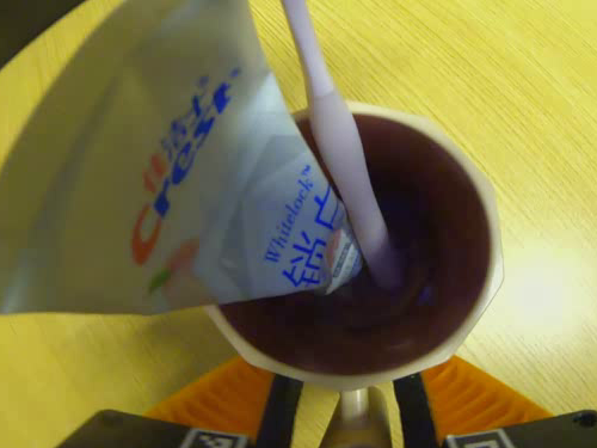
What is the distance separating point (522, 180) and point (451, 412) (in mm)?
150

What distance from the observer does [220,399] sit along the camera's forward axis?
97 millimetres

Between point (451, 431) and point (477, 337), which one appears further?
point (477, 337)

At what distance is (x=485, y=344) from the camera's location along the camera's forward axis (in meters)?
0.171

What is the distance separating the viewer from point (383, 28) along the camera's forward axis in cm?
20.9

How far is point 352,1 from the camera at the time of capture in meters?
0.216

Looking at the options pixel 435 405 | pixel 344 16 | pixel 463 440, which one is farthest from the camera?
pixel 344 16

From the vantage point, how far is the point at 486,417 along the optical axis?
0.078 m

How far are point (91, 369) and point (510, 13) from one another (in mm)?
395

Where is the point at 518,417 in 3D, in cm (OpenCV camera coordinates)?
(5.3, 5.9, 7.5)

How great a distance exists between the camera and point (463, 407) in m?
0.085

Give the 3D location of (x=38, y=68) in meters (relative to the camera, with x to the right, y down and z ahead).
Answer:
(-0.248, -0.146, 0.266)

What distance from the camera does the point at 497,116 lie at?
0.186 meters

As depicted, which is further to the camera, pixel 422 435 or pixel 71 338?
pixel 71 338

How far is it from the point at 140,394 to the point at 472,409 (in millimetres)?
199

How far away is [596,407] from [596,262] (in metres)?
0.105

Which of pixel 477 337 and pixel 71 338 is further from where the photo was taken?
pixel 71 338

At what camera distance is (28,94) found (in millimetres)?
263

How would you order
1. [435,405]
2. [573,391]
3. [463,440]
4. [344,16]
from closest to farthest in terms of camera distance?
[463,440]
[435,405]
[573,391]
[344,16]

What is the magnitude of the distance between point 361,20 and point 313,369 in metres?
0.228

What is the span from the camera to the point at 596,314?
0.159m

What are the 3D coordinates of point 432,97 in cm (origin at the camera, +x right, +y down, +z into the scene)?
(7.6, -8.1, 19.6)

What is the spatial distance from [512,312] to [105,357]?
0.241m
